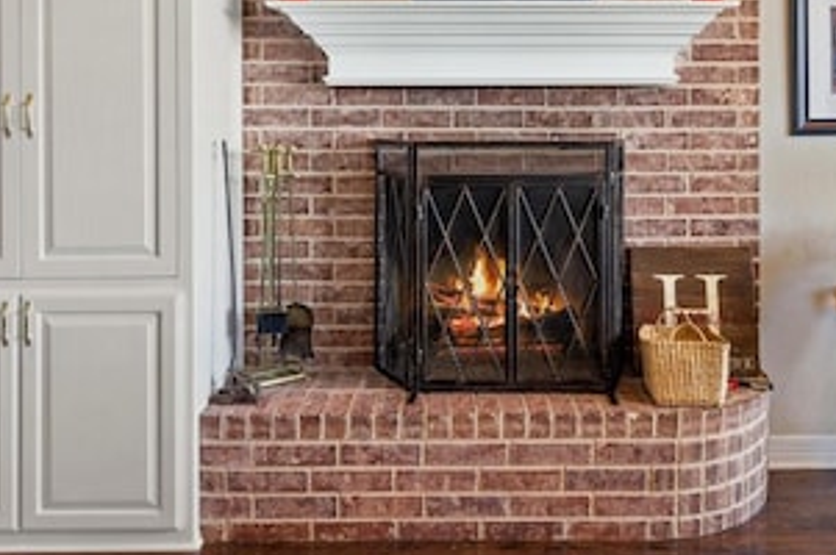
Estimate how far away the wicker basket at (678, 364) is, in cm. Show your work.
Edges: (641, 366), (730, 366)
True size ≈ 26.3 cm
Apparent size = 730 − 641 = 89 px
Focal length ≈ 1090 px
Depth = focal length × true size ÷ apparent size = 1090 × 26.3 ÷ 89 = 322.1 cm
